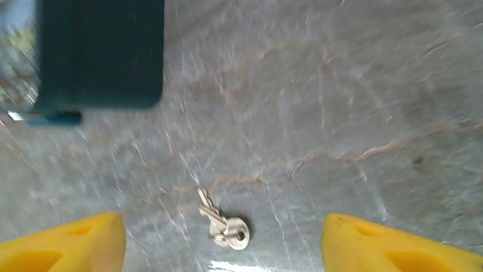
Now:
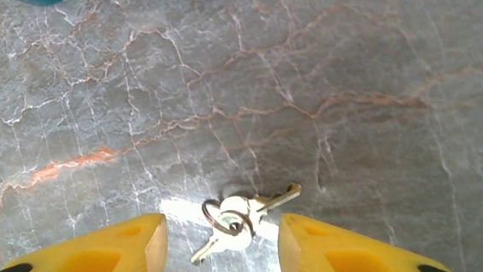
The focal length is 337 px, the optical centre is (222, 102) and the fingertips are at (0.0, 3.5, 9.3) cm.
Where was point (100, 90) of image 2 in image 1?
[102, 180]
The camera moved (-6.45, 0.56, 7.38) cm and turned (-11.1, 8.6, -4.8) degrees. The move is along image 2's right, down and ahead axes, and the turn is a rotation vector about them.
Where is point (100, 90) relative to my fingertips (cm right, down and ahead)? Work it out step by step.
Match in image 1: (102, 180)
Lens distortion: small
Without the rotation = (102, 180) rotated by (11.1, -8.6, 4.8) degrees = (41, 103)
Disparity in x = 41 - 100 = -59 px
Pixels from centre = 41 - 222 = -181 px
Depth = (focal length * move right - pixels from centre * move ahead) / disparity = (337 * (-6.45) - (-181) * 7.38) / (-59) = (-2173.65 - (-1335.78)) / (-59) = -837.87 / (-59) = 14.2 cm
Right of the camera = (x - centre x) * depth / focal length = (100 - 222) * 14.2 / 337 = -5.1 cm
Down from the camera = (y - centre y) * depth / focal length = (90 - 102) * 14.2 / 337 = -0.5 cm
From the fingertips = (right, down, depth) - fingertips = (-5.1, -0.5, 14.2) - (0.0, 3.5, 9.3) = (-5.1, -4.0, 4.9) cm
Between the fingers? no
